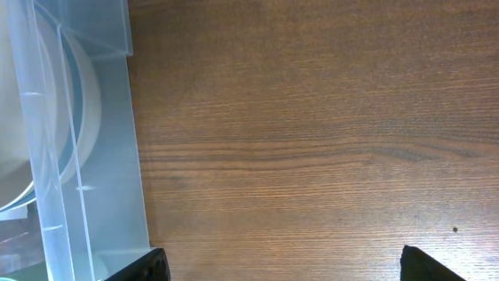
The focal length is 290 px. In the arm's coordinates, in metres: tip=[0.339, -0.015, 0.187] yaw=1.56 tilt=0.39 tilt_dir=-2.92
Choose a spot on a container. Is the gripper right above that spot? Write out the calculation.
Container: pixel (70, 35)
Going straight down, the gripper lands at: (297, 185)
Offset right in the image ≈ -0.178 m
Offset up in the image ≈ 0.127 m
Image right, in the arm's axes = (cos(yaw), sin(yaw)) = (cos(1.56), sin(1.56)) = (0.011, 1.000)
Image up, in the arm's axes = (-sin(yaw), cos(yaw)) = (-1.000, 0.011)
Move = offset right × image right + offset up × image up = -0.178 × (0.011, 1.000) + 0.127 × (-1.000, 0.011) = (-0.129, -0.177) m
Goal = tip + move = (0.339, -0.015) + (-0.129, -0.177) = (0.210, -0.192) m
Distance to move = √((-0.129)² + (-0.177)²) = 0.219 m
Lined up (within 0.02 m)? 0.219 ≥ 0.02, so no
